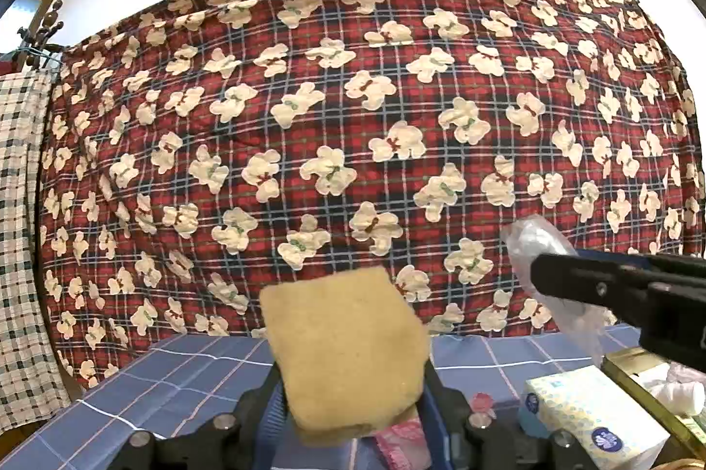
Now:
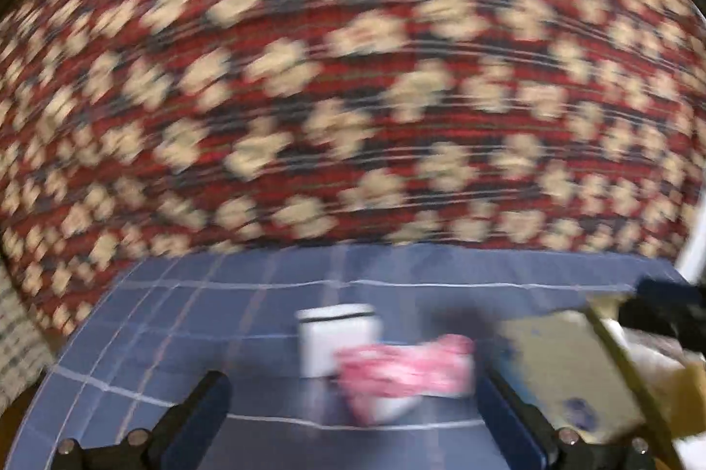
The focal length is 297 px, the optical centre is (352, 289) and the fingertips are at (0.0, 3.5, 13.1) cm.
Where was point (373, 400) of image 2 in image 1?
[407, 454]
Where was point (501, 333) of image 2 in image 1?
[524, 392]
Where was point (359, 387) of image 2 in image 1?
[394, 444]
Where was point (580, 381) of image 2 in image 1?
[601, 415]
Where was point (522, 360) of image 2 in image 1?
[543, 405]
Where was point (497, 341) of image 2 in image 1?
[522, 400]
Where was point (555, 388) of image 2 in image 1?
[577, 422]
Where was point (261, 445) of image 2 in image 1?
out of view
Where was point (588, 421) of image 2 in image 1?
[611, 443]
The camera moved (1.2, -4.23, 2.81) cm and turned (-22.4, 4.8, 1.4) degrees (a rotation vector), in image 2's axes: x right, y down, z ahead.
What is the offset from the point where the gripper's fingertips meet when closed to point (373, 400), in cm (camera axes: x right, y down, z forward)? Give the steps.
Match in image 1: (407, 454)
Lens distortion: too large to triangulate
Estimated depth ~ 18.6 cm
Right of the camera ~ 1.4 cm
Down from the camera ~ 7.3 cm
Offset = (right, down, depth) - fingertips = (1.4, 7.3, 18.6) - (0.0, 3.5, 13.1) = (1.4, 3.8, 5.5) cm
Is that point where the fingertips would close? no
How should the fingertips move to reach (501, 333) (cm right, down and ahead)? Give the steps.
Match in image 1: (524, 392)
Lens distortion: too large to triangulate
Estimated depth ~ 22.8 cm
Right of the camera ~ 12.6 cm
Down from the camera ~ 3.8 cm
Offset = (right, down, depth) - fingertips = (12.6, 3.8, 22.8) - (0.0, 3.5, 13.1) = (12.6, 0.3, 9.7) cm
Is that point where the fingertips would close? no
